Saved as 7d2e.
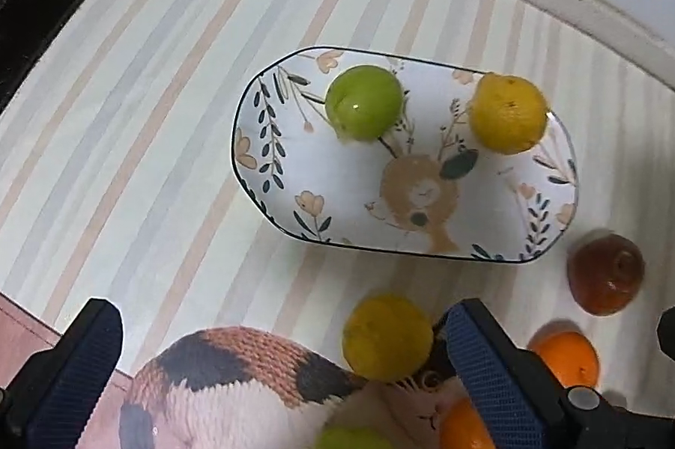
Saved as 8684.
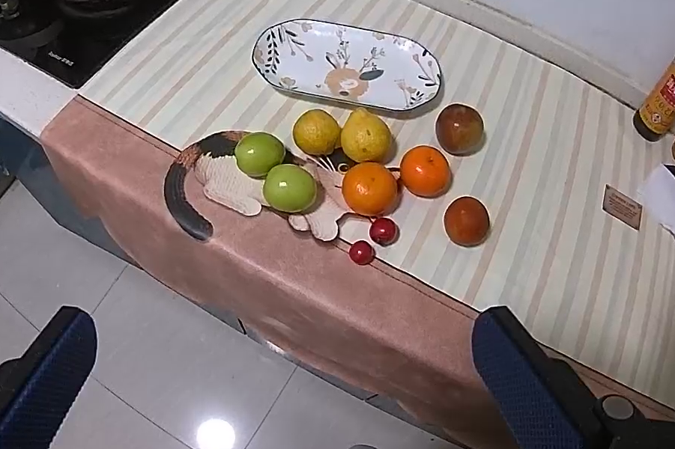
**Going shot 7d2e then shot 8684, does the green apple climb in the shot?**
No.

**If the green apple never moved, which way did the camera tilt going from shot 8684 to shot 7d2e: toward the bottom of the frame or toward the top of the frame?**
Toward the bottom of the frame.

